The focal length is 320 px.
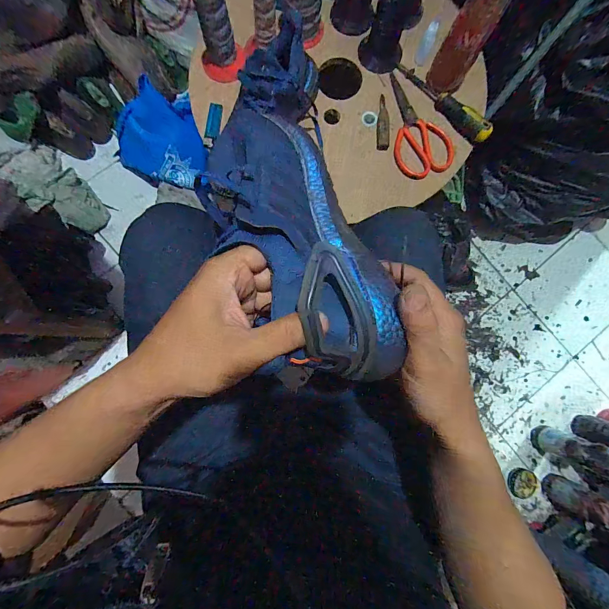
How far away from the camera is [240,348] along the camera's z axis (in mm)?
190

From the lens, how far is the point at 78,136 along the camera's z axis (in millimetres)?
873

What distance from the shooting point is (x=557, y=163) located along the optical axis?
68.6cm

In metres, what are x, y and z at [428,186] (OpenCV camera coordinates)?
(0.225, -0.215, 0.574)

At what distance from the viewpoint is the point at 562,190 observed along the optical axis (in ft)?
2.38

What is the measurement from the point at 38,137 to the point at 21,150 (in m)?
0.06

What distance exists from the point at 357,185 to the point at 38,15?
2.744ft

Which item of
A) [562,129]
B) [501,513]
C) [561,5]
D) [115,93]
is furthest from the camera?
[115,93]

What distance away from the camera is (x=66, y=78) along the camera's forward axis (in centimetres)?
80.4

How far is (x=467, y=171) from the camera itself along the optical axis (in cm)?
82.0

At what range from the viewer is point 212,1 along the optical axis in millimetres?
474

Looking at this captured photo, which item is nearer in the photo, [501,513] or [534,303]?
[501,513]

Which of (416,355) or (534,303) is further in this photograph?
(534,303)

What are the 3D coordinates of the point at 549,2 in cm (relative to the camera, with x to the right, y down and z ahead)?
(42.8, -52.7, 55.1)

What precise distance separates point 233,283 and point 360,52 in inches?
24.54

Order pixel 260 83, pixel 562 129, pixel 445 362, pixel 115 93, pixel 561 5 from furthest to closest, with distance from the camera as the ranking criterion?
pixel 115 93
pixel 562 129
pixel 561 5
pixel 260 83
pixel 445 362

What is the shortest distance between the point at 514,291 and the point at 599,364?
1.000 feet

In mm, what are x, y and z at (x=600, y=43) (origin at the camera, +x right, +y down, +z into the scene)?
(504, -445, 537)

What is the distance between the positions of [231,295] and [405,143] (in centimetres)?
51.3

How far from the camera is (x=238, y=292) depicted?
0.699 ft

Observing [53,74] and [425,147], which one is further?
[53,74]

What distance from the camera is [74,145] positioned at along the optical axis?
87.5 centimetres

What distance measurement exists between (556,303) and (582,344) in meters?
0.14
